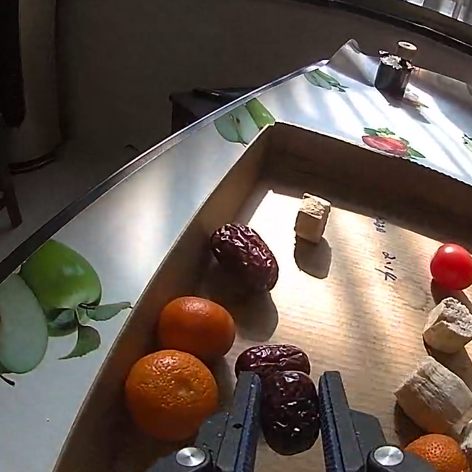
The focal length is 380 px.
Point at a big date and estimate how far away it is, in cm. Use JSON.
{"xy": [238, 248], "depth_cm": 19.0}
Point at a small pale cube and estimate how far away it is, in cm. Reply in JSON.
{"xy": [314, 211], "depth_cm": 22.4}
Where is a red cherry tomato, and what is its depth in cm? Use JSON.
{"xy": [451, 267], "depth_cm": 22.2}
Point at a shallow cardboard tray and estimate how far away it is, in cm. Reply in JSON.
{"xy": [352, 298], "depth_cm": 21.3}
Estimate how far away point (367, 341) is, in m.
0.194
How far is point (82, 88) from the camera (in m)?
1.489
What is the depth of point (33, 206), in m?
1.287
